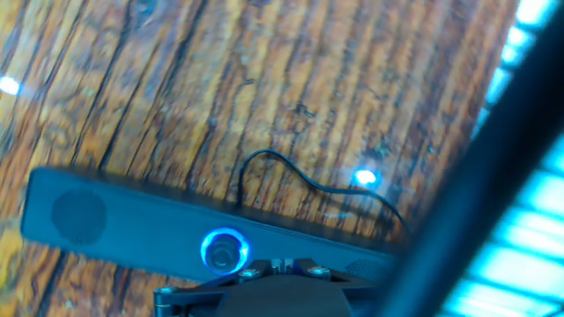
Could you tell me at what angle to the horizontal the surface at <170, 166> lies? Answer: around 0°
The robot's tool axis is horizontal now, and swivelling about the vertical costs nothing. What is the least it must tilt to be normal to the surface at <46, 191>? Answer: around 86°
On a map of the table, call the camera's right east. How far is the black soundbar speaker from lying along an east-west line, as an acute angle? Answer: around 14°
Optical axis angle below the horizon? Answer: around 88°
